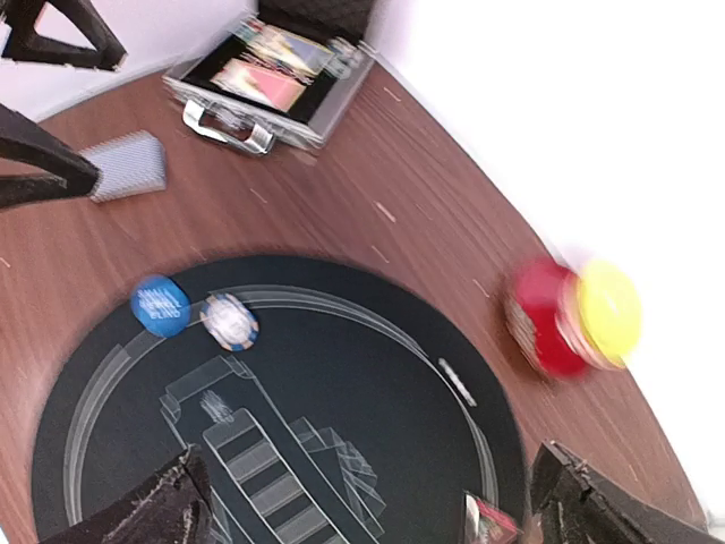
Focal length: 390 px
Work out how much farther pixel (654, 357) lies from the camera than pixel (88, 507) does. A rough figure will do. 20 centimeters
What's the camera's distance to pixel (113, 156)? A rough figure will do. 34 centimeters
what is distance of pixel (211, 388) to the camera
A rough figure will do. 30 centimeters
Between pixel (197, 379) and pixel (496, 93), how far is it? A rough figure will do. 49 centimeters
